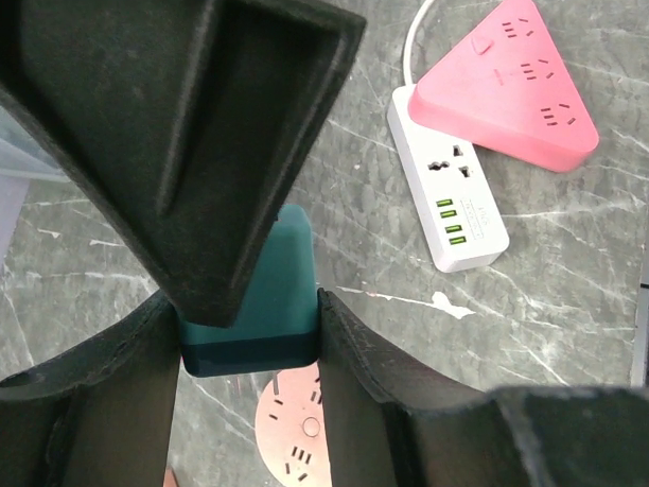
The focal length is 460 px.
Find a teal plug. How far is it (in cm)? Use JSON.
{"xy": [268, 342], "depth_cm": 12.6}
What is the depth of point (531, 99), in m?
0.342
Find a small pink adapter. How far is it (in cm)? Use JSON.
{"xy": [496, 96], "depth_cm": 34.6}
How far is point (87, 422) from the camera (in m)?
0.065
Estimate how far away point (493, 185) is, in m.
0.376
